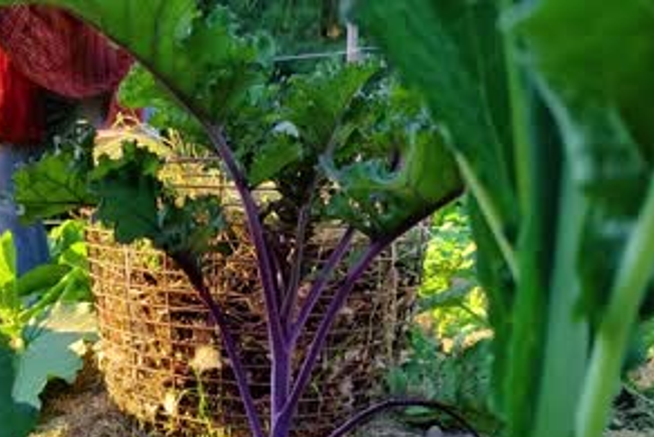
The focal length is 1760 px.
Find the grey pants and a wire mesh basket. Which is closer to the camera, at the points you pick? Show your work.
Grey pants: pixel (10, 162), depth: about 436.3 cm
Wire mesh basket: pixel (191, 350), depth: about 338.3 cm
Compare the depths: 338.3 < 436.3
Closer to the camera: wire mesh basket
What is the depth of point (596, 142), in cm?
171.8
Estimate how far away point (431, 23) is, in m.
1.865
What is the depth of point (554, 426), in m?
1.796
